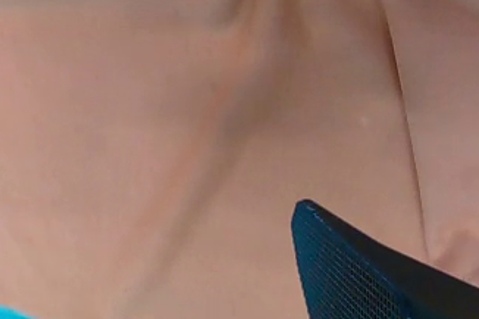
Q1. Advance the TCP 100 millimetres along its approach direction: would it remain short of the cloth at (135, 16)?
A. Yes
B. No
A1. B

